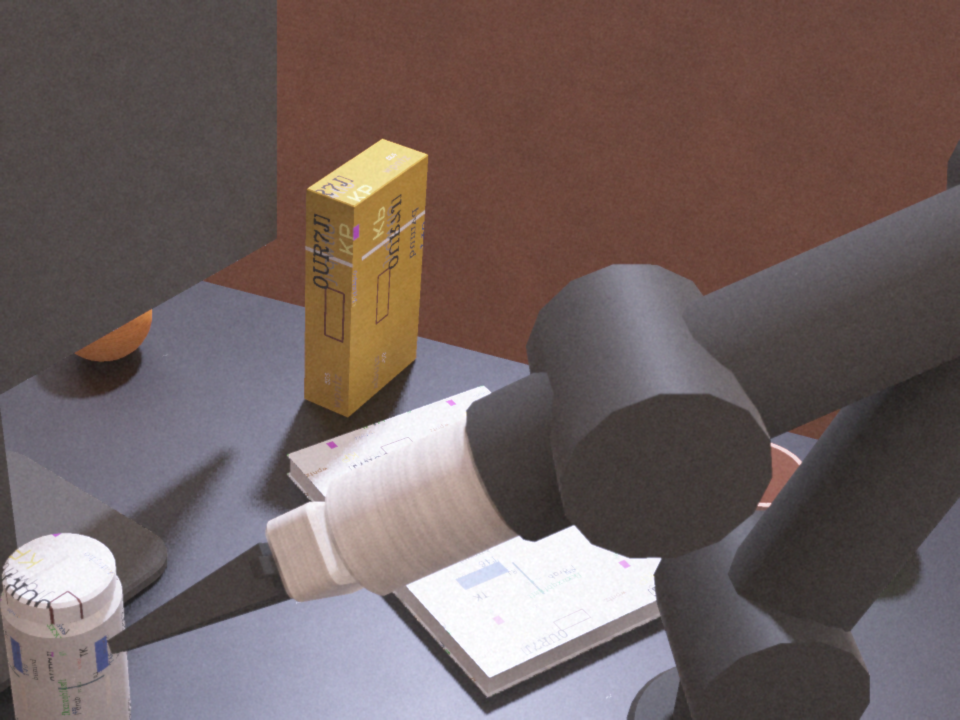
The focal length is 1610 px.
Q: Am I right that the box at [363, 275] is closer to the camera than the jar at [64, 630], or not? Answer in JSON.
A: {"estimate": false}
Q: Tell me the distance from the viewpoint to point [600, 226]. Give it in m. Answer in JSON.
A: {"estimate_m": 1.543}
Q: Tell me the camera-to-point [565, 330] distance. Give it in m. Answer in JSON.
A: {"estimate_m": 0.700}
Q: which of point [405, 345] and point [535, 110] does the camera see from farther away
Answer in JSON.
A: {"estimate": "point [535, 110]"}
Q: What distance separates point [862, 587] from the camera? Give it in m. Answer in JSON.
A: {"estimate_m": 0.776}
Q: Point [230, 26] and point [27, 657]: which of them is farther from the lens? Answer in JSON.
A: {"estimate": "point [230, 26]"}
